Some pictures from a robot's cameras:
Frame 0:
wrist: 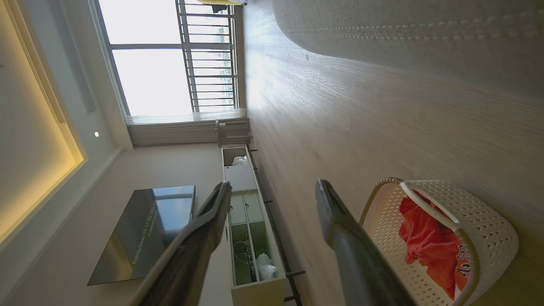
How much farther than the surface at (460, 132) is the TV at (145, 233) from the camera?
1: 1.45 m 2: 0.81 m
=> 1
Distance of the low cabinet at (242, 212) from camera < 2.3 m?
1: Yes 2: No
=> 1
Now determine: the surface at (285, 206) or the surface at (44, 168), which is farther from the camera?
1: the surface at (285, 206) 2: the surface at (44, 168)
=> 2
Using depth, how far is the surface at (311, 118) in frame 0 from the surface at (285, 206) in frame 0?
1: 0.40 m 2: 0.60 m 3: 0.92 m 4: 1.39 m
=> 3
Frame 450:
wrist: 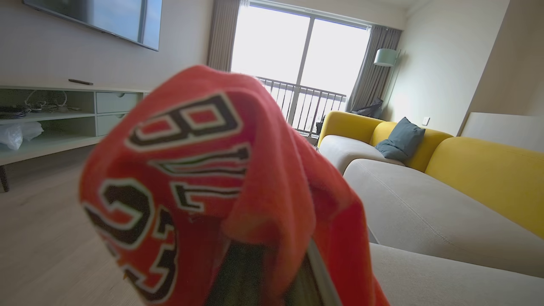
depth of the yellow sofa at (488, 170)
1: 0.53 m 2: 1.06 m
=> 2
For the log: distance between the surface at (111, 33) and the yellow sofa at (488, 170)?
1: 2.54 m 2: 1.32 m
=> 1
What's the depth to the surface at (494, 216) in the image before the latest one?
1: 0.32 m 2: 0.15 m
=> 1
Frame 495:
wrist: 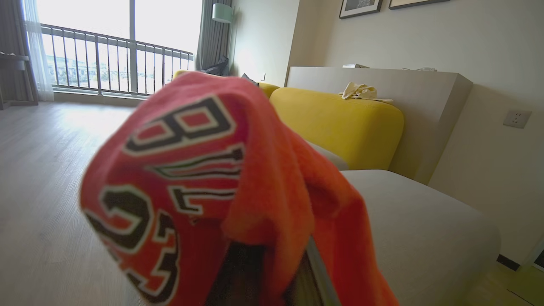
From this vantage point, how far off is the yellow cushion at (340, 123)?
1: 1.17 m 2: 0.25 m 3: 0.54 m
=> 1
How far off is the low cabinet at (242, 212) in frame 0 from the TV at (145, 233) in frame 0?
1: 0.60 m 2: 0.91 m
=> 2
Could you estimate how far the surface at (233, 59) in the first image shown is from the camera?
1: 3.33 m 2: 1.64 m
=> 1
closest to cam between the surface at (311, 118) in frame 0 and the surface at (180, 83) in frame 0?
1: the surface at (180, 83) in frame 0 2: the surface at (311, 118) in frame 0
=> 2
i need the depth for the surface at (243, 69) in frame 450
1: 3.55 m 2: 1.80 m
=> 1
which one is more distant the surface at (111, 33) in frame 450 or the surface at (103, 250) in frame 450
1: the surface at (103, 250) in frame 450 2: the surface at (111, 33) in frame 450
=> 2
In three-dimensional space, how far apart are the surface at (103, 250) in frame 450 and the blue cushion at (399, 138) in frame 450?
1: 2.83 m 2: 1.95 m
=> 2
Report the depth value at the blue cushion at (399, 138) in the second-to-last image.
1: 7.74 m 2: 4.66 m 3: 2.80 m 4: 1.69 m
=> 4
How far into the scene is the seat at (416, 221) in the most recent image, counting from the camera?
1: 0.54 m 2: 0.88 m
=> 1
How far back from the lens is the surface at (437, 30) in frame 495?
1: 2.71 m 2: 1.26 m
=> 2
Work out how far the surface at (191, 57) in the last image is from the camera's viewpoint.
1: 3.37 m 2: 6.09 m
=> 1
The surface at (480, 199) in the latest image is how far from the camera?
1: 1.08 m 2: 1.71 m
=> 1
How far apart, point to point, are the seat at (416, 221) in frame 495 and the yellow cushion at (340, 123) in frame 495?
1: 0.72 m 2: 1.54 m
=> 1
